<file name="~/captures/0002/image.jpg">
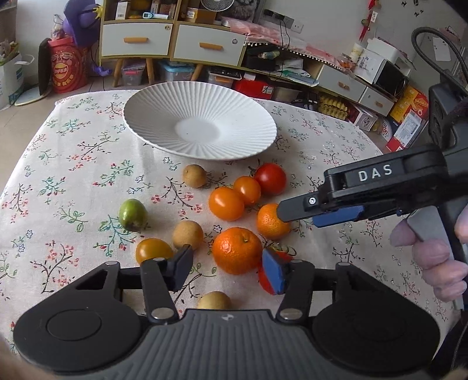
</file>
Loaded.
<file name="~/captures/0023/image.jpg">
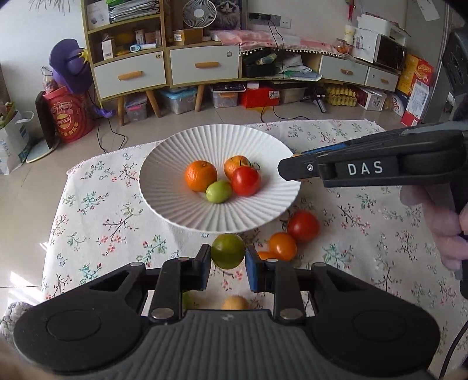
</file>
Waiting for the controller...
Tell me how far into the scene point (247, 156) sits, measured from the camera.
The depth of point (247, 156) is 321 millimetres.
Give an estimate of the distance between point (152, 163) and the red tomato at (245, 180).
The direct distance between point (152, 163) and the red tomato at (245, 180) works out to 130 millimetres.
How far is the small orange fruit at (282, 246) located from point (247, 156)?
Straight-line distance, the small orange fruit at (282, 246) to point (247, 156): 156 millimetres.
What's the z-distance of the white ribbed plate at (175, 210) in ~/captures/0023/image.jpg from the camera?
Seen from the camera, the white ribbed plate at (175, 210) in ~/captures/0023/image.jpg lies at a depth of 236 millimetres.
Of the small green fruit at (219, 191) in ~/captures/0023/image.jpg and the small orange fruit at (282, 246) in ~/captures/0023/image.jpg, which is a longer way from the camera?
Of the small green fruit at (219, 191) in ~/captures/0023/image.jpg and the small orange fruit at (282, 246) in ~/captures/0023/image.jpg, the one sitting further away is the small green fruit.
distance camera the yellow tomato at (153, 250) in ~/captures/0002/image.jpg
The yellow tomato at (153, 250) in ~/captures/0002/image.jpg lies at roughly 160 millimetres from the camera.
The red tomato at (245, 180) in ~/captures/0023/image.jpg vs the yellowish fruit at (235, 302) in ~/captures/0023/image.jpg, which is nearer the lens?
Weighing the red tomato at (245, 180) in ~/captures/0023/image.jpg against the yellowish fruit at (235, 302) in ~/captures/0023/image.jpg for camera distance, the nearer is the yellowish fruit.
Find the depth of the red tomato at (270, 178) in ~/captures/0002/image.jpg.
The camera sees the red tomato at (270, 178) in ~/captures/0002/image.jpg at a depth of 238 millimetres.
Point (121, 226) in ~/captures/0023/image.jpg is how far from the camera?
From where the picture was taken, point (121, 226) in ~/captures/0023/image.jpg is about 259 millimetres away.
